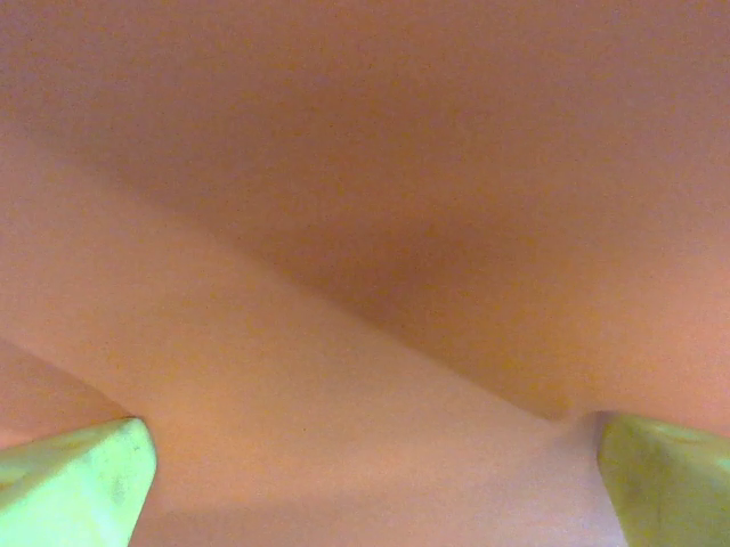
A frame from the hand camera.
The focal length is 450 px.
Q1. Estimate the distance between the camera and the point at <570, 25>.
A1. It's about 7.0 cm away.

Q2. What distance separates the point at <443, 148> from the camera?
A2. Roughly 7.6 cm.

Q3. Report the point-to-point distance between the point at <303, 19> and the point at <503, 264>.
A3. 5.4 cm

Q4. The point at <241, 454> is how far from the camera?
A4. I'd say 9.7 cm.

Q5. How far is the point at <303, 19> from me, looking through this camera?
A5. Estimated at 6.9 cm.

